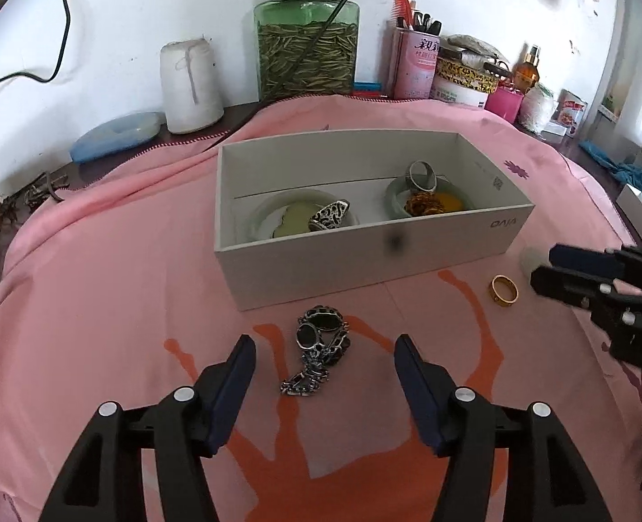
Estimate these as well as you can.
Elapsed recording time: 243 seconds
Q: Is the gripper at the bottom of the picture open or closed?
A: The gripper is open.
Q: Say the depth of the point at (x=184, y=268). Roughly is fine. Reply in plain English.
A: From the viewpoint of this photo, the point at (x=184, y=268) is 15 centimetres away.
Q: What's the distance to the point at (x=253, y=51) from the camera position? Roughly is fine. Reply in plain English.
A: From the viewpoint of this photo, the point at (x=253, y=51) is 28 centimetres away.
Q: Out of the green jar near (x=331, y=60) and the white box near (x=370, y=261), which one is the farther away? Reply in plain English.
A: In this photo, of the green jar near (x=331, y=60) and the white box near (x=370, y=261), the more distant one is the green jar.
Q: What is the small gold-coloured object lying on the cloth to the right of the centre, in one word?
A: Ring
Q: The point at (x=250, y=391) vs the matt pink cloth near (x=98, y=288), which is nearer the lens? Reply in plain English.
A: Of the point at (x=250, y=391) and the matt pink cloth near (x=98, y=288), the camera is closer to the point at (x=250, y=391).
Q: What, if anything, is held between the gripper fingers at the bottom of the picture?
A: The gripper fingers at the bottom are not holding anything.
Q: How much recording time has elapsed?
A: The elapsed recording time is 243 seconds.
